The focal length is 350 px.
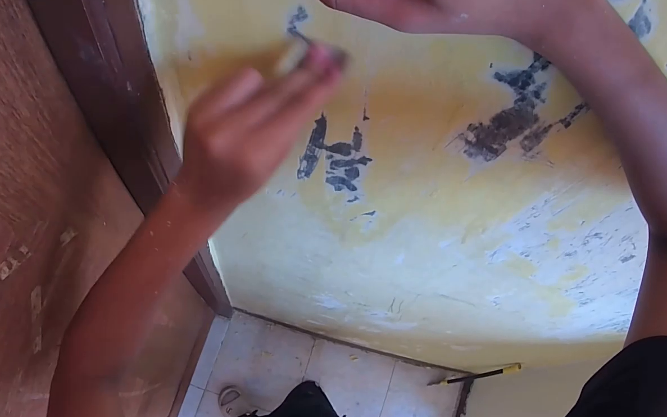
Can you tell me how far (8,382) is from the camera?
0.20 meters

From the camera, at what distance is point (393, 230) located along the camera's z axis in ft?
1.50

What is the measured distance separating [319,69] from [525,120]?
0.549ft

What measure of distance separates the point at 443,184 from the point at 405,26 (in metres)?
0.22

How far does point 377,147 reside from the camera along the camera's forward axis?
1.055ft

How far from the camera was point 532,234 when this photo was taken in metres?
0.37

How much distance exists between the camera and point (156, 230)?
0.26 m

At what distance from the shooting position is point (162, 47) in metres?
0.25

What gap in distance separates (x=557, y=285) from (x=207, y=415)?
1336 mm

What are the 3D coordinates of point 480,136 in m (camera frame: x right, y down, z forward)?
(0.127, -0.061, 0.271)

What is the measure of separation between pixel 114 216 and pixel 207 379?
1135mm

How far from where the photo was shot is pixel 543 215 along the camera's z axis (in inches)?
13.16

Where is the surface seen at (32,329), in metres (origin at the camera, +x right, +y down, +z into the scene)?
(-0.308, 0.128, 0.241)

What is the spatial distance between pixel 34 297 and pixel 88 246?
103 millimetres

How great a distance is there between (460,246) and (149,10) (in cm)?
43.7

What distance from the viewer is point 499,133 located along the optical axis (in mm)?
262

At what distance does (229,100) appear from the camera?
220 millimetres

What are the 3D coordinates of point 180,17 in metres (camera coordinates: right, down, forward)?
(-0.112, -0.152, 0.221)
